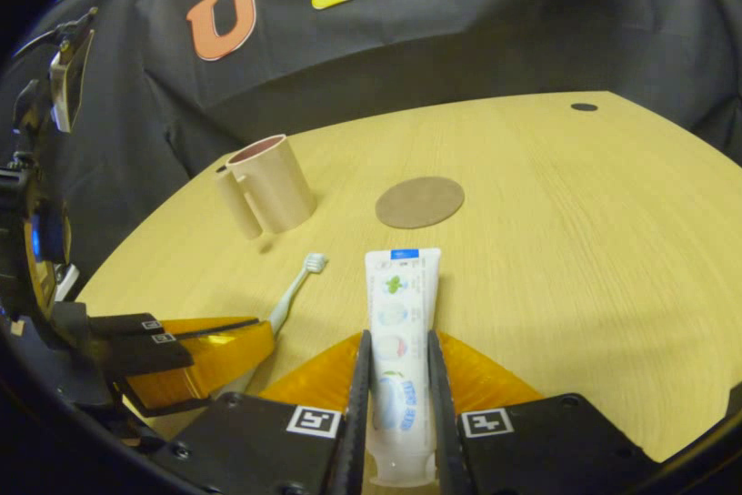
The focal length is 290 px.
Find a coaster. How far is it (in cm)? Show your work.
Pixel: (419, 202)
Opposite edges: (377, 214), (462, 191)
Size in pixels = √((462 - 377)² + (214 - 191)²) = 88 px
Actual size ≈ 9.1 cm
Distance from the camera = focal length · actual size / size in pixels = 290 · 9.1 / 88 = 30.0 cm
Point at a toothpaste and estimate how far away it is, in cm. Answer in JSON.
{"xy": [400, 312], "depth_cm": 13.5}
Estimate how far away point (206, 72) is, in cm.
63.1
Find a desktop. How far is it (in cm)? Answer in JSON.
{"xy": [595, 257], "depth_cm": 17.5}
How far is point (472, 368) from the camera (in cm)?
10.2
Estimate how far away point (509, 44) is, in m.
0.496
